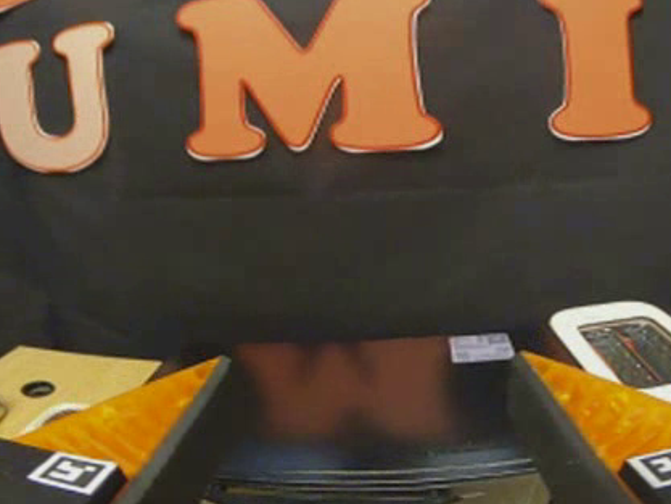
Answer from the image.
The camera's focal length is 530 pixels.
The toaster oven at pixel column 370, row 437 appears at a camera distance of 30.4 cm.
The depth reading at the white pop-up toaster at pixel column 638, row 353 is 42.3 cm.
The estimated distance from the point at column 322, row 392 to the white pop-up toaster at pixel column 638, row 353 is 29.0 cm.
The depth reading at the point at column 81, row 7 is 68.2 cm.
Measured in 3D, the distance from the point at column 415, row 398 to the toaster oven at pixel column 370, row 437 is 5.5 cm.
